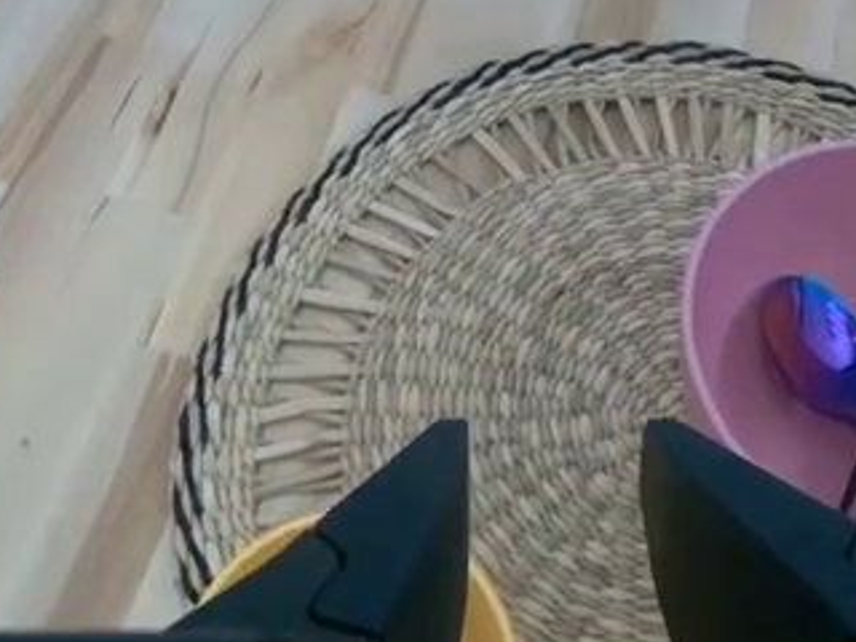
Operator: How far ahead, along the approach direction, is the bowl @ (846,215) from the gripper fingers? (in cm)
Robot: 22.4
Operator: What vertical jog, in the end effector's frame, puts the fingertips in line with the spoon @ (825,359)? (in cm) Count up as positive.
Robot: -6.5
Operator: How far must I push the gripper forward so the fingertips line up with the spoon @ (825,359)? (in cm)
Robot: 19.0
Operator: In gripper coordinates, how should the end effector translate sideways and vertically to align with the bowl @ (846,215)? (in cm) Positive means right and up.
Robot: [+12.7, -2.1]
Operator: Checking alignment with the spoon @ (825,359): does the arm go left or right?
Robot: right
